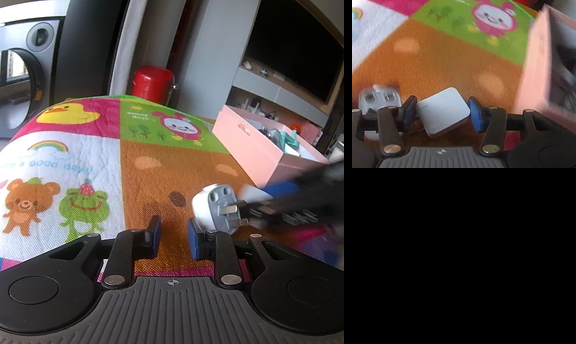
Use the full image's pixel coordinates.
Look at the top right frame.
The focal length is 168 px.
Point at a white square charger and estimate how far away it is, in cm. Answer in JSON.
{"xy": [443, 113], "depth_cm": 12.3}
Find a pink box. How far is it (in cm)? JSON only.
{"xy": [563, 70], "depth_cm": 18.6}
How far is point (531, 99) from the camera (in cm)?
13.9
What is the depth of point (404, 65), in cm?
20.3
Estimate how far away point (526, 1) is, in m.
0.992
